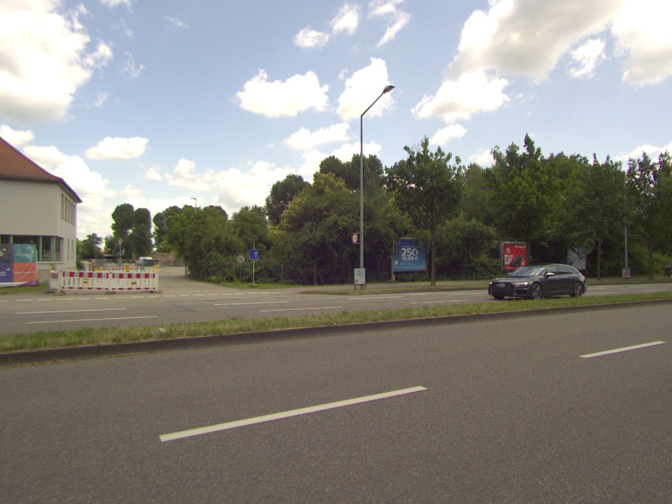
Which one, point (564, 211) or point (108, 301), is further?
point (564, 211)

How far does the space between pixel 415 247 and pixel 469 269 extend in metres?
7.24

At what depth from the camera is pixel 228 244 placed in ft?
120

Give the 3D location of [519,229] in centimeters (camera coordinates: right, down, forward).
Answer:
(1397, -166, 3276)

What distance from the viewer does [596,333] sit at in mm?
8246

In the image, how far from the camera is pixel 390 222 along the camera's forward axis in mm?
35456

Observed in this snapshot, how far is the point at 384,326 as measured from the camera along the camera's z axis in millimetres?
8317

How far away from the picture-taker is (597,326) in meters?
9.18

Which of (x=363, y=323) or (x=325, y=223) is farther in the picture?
(x=325, y=223)

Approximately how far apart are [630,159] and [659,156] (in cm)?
322

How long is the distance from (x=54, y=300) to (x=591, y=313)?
17.0 meters

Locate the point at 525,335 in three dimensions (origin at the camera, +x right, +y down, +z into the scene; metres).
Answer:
(3.50, 1.48, 7.94)

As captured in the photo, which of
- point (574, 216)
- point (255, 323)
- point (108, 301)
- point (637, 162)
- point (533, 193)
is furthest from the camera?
point (637, 162)

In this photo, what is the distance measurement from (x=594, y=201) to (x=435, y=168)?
19067mm

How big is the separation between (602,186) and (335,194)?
23.5 meters

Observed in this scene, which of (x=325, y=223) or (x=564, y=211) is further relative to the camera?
(x=564, y=211)

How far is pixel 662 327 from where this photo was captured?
9.26 metres

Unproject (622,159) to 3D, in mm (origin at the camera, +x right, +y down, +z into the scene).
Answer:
(27519, -8545, 41839)

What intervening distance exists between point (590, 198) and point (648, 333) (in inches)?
1303

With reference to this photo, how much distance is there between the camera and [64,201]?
128 feet

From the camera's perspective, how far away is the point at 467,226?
38.0m

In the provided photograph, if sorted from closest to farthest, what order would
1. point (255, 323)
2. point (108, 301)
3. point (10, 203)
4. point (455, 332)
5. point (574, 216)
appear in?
point (255, 323) → point (455, 332) → point (108, 301) → point (10, 203) → point (574, 216)

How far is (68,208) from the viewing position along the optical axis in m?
41.3
